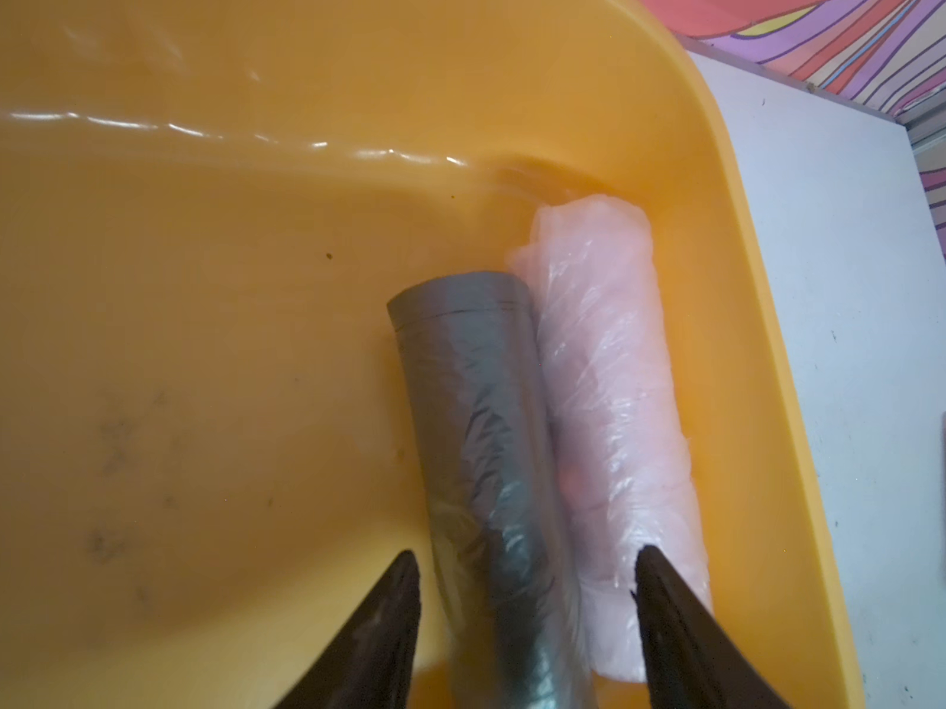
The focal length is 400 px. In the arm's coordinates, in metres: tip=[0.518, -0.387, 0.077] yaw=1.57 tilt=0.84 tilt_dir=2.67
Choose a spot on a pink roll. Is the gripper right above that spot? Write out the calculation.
Pink roll: pixel (606, 399)
Spot straight below the gripper: (503, 561)
Error right in the picture ≈ 0.034 m
Error up in the picture ≈ 0.042 m
Picture right, in the arm's axes = (cos(yaw), sin(yaw)) = (cos(1.57), sin(1.57)) = (0.001, 1.000)
Picture up, in the arm's axes = (-sin(yaw), cos(yaw)) = (-1.000, 0.001)
Move = error right · picture right + error up · picture up = 0.034 · (0.001, 1.000) + 0.042 · (-1.000, 0.001) = (-0.042, 0.034) m
Goal = tip + move = (0.518, -0.387) + (-0.042, 0.034) = (0.476, -0.353) m
Distance to move = √((-0.042)² + 0.034²) = 0.054 m
Lined up (within 0.02 m)? 0.054 ≥ 0.02, so no
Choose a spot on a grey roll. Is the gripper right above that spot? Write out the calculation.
Grey roll: pixel (477, 431)
Spot straight below the gripper: (503, 561)
Error right in the picture ≈ -0.008 m
Error up in the picture ≈ 0.032 m
Picture right, in the arm's axes = (cos(yaw), sin(yaw)) = (cos(1.57), sin(1.57)) = (0.001, 1.000)
Picture up, in the arm's axes = (-sin(yaw), cos(yaw)) = (-1.000, 0.001)
Move = error right · picture right + error up · picture up = -0.008 · (0.001, 1.000) + 0.032 · (-1.000, 0.001) = (-0.032, -0.008) m
Goal = tip + move = (0.518, -0.387) + (-0.032, -0.008) = (0.486, -0.395) m
Distance to move = √((-0.032)² + (-0.008)²) = 0.033 m
Lined up (within 0.02 m)? 0.033 ≥ 0.02, so no
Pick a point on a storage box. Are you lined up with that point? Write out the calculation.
Storage box: pixel (200, 306)
Spot straight below the gripper: (503, 561)
Error right in the picture ≈ -0.083 m
Error up in the picture ≈ 0.067 m
Picture right, in the arm's axes = (cos(yaw), sin(yaw)) = (cos(1.57), sin(1.57)) = (0.001, 1.000)
Picture up, in the arm's axes = (-sin(yaw), cos(yaw)) = (-1.000, 0.001)
Move = error right · picture right + error up · picture up = -0.083 · (0.001, 1.000) + 0.067 · (-1.000, 0.001) = (-0.067, -0.083) m
Goal = tip + move = (0.518, -0.387) + (-0.067, -0.083) = (0.451, -0.470) m
Distance to move = √((-0.067)² + (-0.083)²) = 0.107 m
Lined up (within 0.02 m)? 0.107 ≥ 0.02, so no
